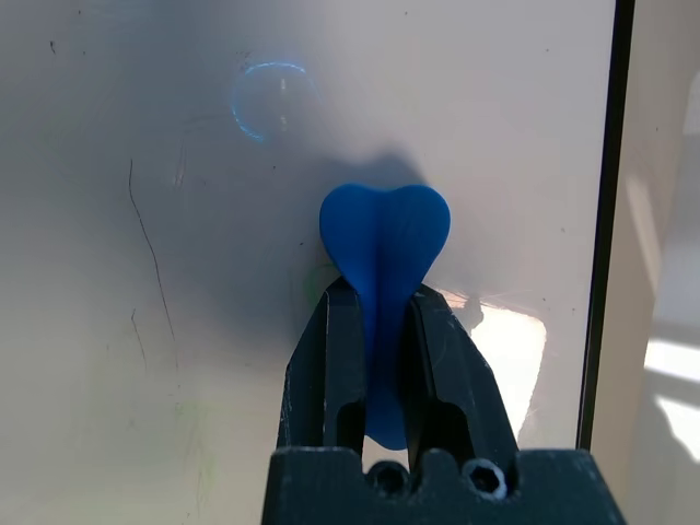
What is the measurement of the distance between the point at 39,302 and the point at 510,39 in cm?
15.5

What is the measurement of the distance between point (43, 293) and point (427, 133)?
12.3 cm

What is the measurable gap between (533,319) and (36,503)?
18.0 centimetres

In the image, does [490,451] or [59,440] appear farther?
[59,440]

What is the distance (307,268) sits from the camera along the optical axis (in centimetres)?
13.2

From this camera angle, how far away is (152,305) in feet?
0.43

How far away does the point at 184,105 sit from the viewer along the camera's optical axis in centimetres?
11.8

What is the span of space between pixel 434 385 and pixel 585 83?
0.10 meters

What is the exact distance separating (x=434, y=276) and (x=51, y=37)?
0.405 feet

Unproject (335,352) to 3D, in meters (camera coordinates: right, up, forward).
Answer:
(-0.002, -0.018, 0.086)

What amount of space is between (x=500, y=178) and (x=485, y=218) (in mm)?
12

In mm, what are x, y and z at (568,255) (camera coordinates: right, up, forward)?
(72, 2, 137)

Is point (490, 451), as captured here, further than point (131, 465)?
No

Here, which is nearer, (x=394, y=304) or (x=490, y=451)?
(x=490, y=451)

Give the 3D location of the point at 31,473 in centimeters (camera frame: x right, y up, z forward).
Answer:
(-10.5, -7.1, 14.3)

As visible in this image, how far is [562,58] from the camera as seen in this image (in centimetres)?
11.7

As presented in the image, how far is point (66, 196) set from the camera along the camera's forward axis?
0.402ft

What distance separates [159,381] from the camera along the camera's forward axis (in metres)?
0.14

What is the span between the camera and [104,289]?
0.13 metres

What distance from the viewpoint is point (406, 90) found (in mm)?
117

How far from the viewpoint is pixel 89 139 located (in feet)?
0.39
